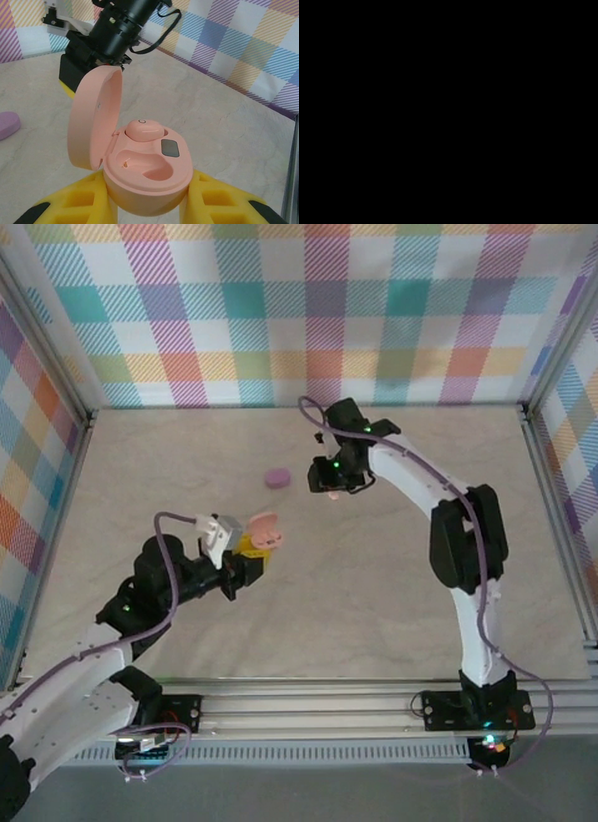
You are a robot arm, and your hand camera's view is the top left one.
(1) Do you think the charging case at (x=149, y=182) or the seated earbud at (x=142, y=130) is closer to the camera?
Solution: The charging case
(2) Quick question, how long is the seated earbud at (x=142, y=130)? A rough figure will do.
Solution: 2 cm
